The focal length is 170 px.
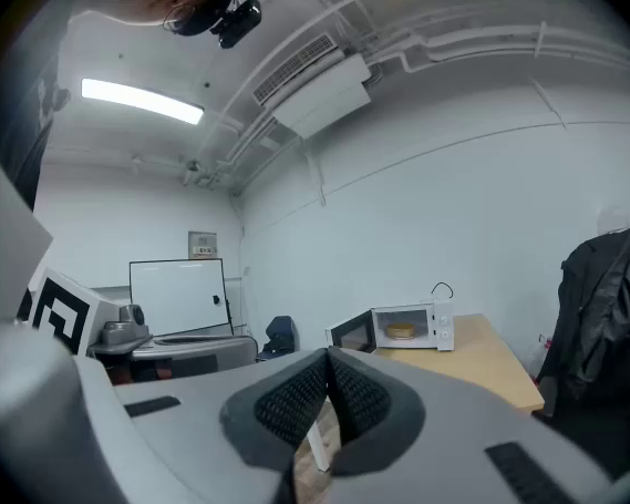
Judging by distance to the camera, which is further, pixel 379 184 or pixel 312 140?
pixel 312 140

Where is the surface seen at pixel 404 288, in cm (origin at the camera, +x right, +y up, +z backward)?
(72.6, -29.3, -122.0)

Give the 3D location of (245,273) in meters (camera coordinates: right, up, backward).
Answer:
(-1.149, -0.335, -2.652)

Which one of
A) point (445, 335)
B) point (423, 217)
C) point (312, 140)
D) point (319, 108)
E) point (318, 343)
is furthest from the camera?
point (312, 140)

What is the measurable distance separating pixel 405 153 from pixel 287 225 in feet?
4.99

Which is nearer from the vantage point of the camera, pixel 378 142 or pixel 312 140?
pixel 378 142

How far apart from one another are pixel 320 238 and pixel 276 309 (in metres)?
1.17

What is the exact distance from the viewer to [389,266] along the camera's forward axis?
1312 mm

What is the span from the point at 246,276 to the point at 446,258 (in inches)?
105.65

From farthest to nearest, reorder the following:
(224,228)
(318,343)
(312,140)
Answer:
(224,228) > (312,140) > (318,343)

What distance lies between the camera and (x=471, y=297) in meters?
0.90

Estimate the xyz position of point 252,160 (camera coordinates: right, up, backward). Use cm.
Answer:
(-93.9, 137.5, -230.3)

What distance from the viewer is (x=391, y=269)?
1.30 metres

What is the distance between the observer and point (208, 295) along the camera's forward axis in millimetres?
1909

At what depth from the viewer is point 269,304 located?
89.52 inches

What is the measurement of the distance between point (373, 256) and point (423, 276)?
0.45 metres

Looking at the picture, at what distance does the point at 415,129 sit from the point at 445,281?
1.36 meters

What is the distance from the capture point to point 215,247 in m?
2.44

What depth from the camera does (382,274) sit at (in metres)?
1.34

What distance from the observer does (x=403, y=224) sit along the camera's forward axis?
1253 mm

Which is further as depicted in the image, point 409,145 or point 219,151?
point 219,151

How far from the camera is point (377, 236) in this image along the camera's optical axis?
1391 millimetres

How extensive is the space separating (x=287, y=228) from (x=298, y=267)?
52.0 cm
